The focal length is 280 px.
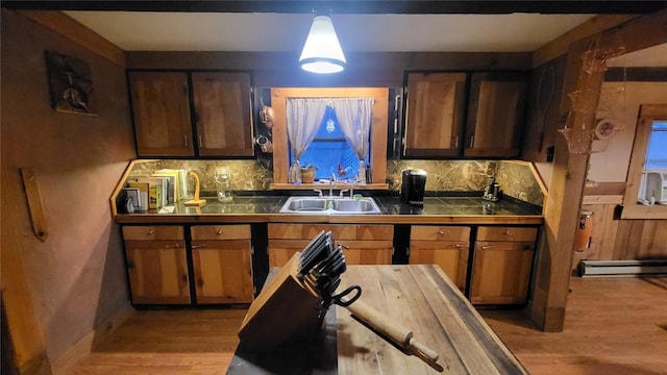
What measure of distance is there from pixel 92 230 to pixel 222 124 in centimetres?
123

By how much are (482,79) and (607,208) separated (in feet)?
7.24

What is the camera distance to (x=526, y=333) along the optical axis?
222 centimetres

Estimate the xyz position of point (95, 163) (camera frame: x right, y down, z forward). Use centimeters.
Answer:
(-171, -18, 205)

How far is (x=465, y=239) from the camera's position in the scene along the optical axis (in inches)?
91.7

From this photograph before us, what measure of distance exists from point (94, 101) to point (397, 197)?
2589mm

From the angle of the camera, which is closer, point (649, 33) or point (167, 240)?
point (649, 33)

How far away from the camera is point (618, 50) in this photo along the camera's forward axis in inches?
65.3

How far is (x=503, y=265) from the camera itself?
7.79 ft

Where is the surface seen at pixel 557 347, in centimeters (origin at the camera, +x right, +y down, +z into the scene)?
(164, 117, 208)

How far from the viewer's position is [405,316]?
108 cm

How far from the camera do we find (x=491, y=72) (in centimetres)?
239

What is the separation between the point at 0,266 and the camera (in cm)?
138

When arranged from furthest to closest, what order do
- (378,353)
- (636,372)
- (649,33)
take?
(636,372), (649,33), (378,353)

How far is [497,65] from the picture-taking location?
7.84 ft

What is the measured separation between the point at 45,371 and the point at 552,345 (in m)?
3.31

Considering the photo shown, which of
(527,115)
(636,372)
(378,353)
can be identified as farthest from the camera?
(527,115)

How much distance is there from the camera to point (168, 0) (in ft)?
4.31

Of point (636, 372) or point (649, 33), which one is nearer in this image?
point (649, 33)

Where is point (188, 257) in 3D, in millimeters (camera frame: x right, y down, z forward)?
(-1219, 590, 2385)

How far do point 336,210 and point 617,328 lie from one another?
2.45 metres

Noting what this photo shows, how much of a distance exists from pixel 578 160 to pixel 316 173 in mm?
2115
